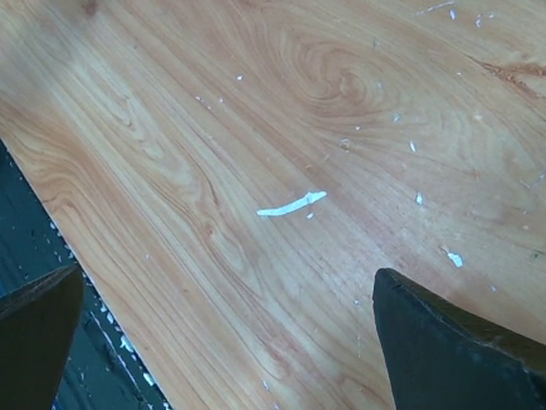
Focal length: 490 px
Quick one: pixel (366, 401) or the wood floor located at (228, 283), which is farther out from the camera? My answer is the wood floor located at (228, 283).
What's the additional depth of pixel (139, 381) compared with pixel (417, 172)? It's 0.05 m deeper.
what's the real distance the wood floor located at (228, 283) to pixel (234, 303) About 0.01 m.
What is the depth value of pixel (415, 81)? Somewhere near 0.20 m.
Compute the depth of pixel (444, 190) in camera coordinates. Its depth is about 0.19 m.
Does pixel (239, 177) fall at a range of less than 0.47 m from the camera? Yes.
